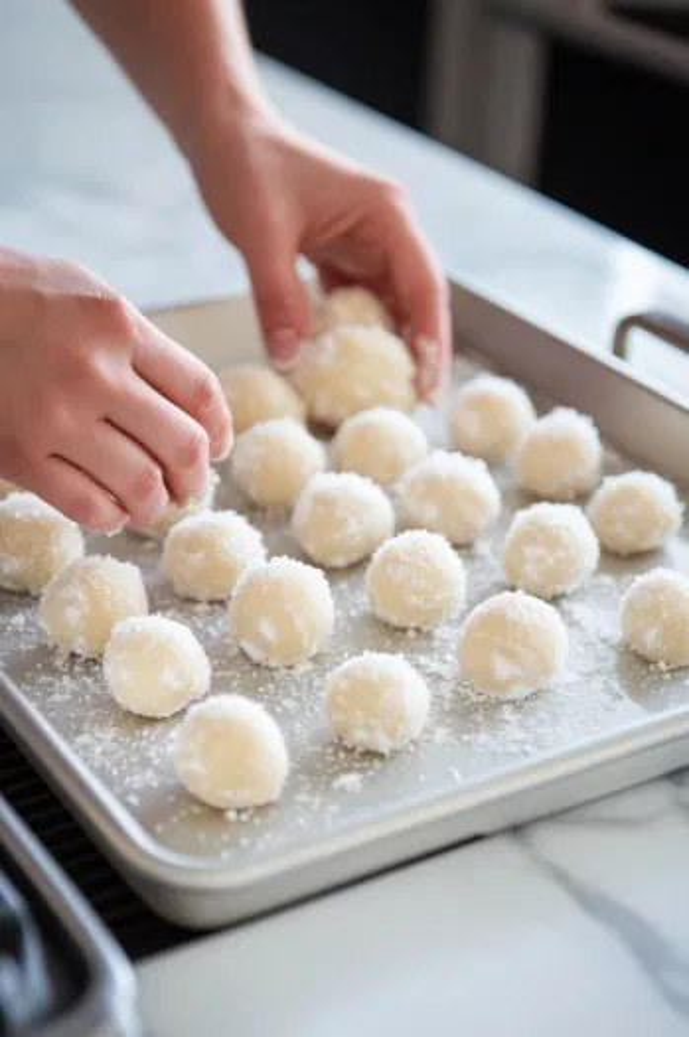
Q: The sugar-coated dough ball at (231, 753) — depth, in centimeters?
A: 55.5 cm
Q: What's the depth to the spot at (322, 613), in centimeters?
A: 63.3 cm
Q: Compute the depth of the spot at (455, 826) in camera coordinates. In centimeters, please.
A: 54.9 cm
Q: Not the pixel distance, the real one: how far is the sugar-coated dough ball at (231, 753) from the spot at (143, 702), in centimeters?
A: 5.0 cm
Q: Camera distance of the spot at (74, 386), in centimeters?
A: 58.2 cm
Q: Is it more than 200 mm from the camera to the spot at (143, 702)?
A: yes
